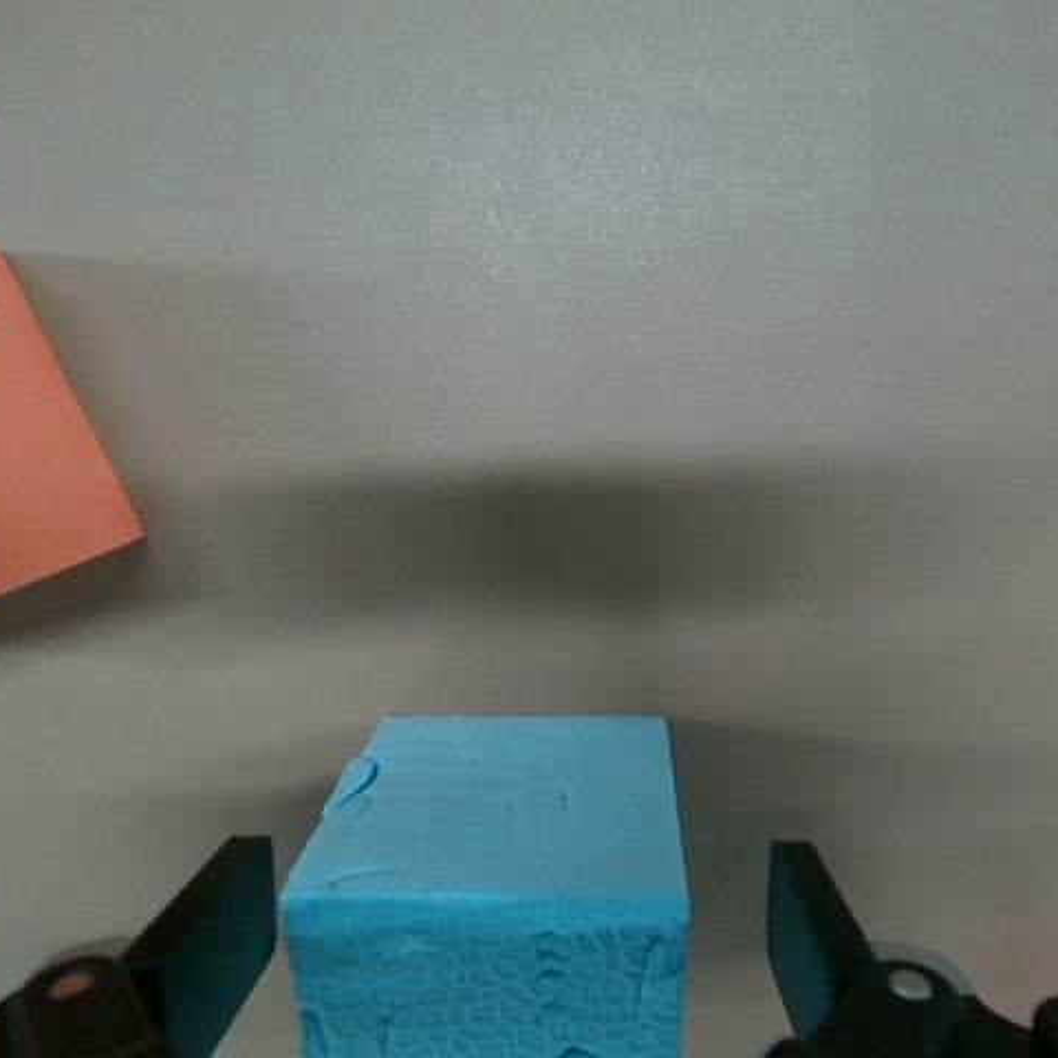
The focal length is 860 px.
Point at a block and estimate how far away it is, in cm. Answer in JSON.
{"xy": [486, 893], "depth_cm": 12.1}
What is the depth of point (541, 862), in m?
0.129
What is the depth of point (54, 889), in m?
0.191
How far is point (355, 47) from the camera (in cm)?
15.1
